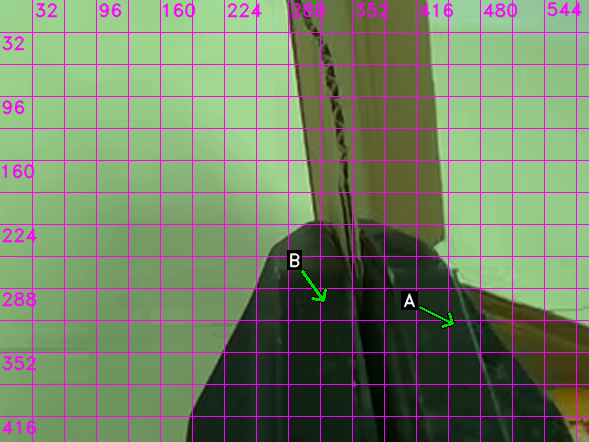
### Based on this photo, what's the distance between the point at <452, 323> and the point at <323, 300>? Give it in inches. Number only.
0.5

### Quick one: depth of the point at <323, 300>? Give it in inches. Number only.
2.9

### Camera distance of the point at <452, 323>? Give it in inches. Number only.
2.8

